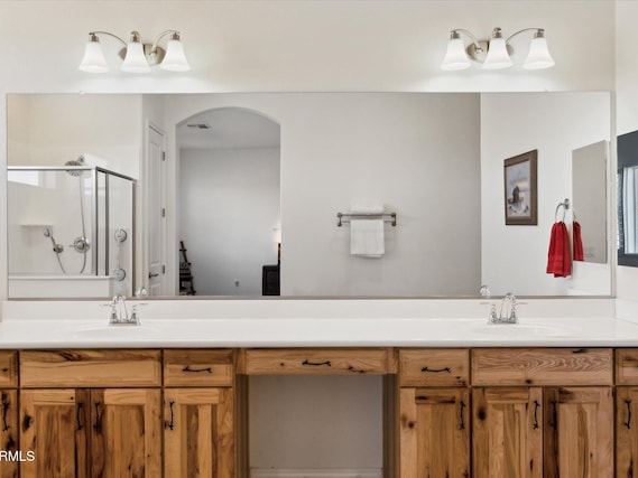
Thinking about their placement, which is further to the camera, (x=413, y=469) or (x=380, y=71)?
(x=380, y=71)

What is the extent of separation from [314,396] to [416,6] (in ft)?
6.45

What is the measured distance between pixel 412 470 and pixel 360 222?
111cm

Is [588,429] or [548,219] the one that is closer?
[588,429]

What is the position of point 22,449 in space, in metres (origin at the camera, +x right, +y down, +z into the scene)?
(-1.12, 0.80, 1.96)

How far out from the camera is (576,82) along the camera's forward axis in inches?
98.9

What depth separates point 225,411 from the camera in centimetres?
199

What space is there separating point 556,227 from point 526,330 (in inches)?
21.0

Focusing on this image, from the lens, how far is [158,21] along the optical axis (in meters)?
2.47

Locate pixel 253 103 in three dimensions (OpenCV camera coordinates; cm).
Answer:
(-31, -65, 251)

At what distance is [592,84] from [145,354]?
2355mm

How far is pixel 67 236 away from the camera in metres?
2.47

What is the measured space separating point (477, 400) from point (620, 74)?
168cm

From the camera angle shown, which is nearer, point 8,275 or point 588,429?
point 588,429

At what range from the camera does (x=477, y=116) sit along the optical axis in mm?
2515

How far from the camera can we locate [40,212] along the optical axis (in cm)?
246

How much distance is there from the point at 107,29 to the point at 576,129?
7.51ft

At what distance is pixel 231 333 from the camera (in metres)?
2.14

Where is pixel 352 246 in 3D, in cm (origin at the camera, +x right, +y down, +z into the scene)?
(16, 4, 253)

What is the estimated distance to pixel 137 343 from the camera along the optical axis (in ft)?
6.42

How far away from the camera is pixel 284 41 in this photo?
8.18 feet
